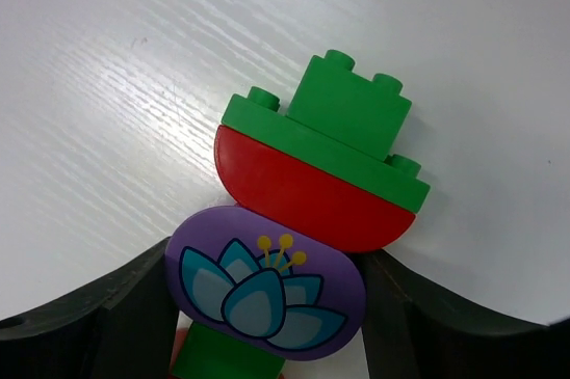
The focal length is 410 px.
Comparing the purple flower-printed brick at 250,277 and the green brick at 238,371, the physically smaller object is the green brick.
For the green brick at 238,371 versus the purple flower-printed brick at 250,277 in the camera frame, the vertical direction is down.
